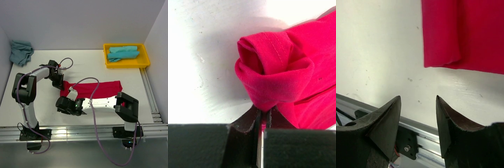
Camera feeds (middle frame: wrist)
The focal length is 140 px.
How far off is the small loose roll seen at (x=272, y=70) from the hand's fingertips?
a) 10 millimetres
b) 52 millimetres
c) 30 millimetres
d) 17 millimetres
b
